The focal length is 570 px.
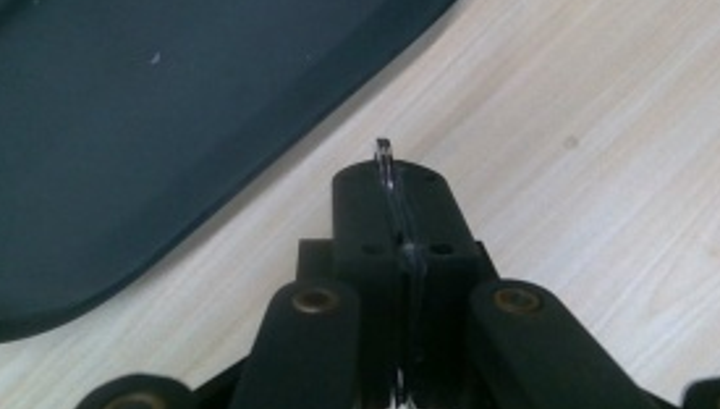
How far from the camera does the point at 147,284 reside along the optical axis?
0.22 metres

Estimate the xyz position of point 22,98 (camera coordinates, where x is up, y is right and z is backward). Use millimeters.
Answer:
(39, -125, -201)

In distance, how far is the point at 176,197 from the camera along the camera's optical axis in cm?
21.5

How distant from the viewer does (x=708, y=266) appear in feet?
0.86

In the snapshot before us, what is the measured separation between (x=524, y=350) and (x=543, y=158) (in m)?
0.19

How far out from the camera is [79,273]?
210mm

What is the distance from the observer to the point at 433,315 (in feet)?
0.28

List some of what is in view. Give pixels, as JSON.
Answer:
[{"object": "thin metal ring", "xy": [383, 153]}]

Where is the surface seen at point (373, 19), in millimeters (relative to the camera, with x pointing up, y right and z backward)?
(74, 5, -225)

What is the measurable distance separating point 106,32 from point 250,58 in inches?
2.15

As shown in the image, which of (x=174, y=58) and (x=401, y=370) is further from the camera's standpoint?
(x=174, y=58)

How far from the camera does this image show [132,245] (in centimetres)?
21.3

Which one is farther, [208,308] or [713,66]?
[713,66]

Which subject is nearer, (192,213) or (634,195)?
(192,213)

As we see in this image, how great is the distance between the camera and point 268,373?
0.199ft

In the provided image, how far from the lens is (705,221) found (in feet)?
0.86

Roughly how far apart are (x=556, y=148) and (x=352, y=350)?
0.20 meters

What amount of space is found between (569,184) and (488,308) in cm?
19.0
